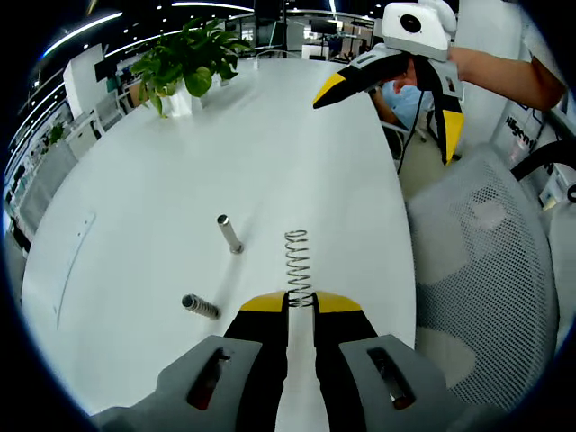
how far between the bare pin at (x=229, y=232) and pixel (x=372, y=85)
22.3 centimeters
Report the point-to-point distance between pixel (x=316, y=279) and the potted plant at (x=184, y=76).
53.3 centimeters
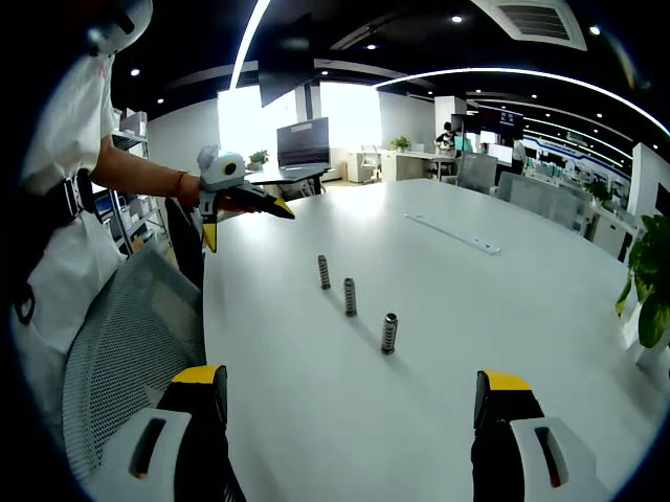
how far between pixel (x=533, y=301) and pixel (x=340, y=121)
493.4 centimeters
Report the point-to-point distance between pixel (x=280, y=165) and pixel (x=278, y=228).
64.6 centimeters
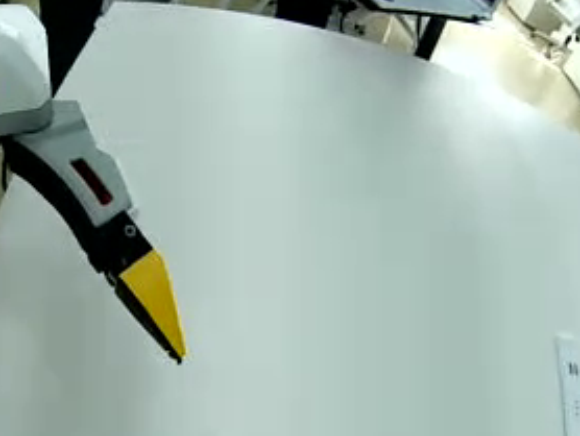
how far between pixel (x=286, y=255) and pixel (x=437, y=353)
15.4 centimeters
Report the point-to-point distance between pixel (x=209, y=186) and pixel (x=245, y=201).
3.4 centimeters
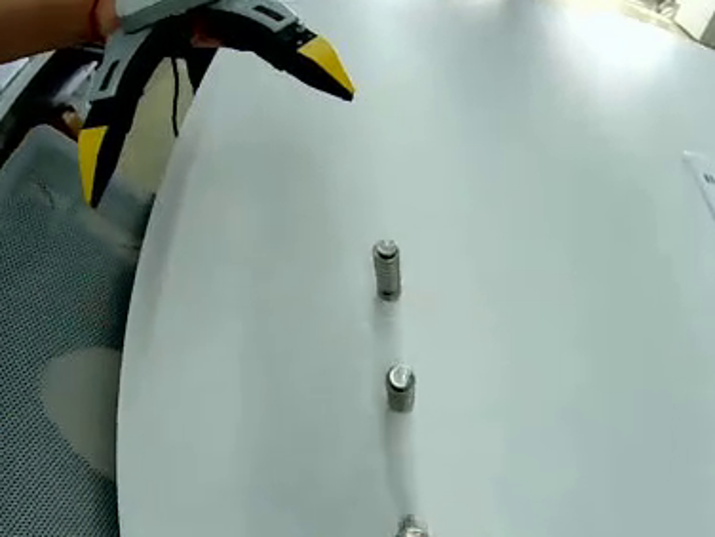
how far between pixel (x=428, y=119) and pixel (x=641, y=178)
21.8 centimeters
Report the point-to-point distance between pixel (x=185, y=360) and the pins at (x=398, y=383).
16.5 centimeters
